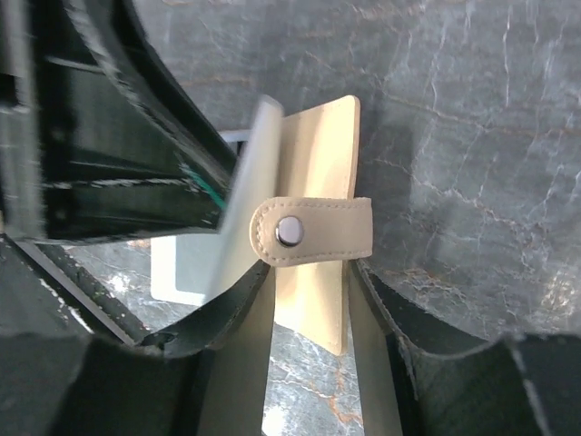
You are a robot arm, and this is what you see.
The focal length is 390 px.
What is the Euclidean distance between the surface at (262,347) and the surface at (498,121) in cm? Number only.
=> 13.3
What is the Euclidean distance between the surface at (280,19) and the surface at (332,302) in cm? Number only.
=> 15.8
What is the Euclidean distance between the surface at (485,272) and the surface at (172,242) in cm? Number only.
=> 17.5
How much more remote from the camera is the surface at (498,121) than the surface at (262,347) in cm? Number only.
=> 5.3
depth of the surface at (485,272)
Give it in cm. Number only.
=> 16.1
Figure out whether the surface at (280,19) or the surface at (332,302) is nearer the camera.
=> surface at (332,302)
How far away does the surface at (172,242) sit from the point where this was shot in cm? Number only.
=> 24.4
What distance separates the surface at (326,154) from the camera in cm? Number only.
=> 16.5
